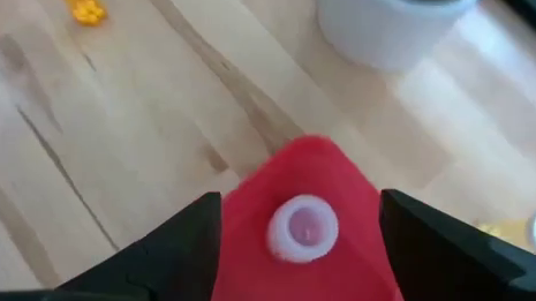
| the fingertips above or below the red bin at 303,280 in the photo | Above. |
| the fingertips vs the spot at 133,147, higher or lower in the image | Lower. |
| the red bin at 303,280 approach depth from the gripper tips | 9 centimetres. |
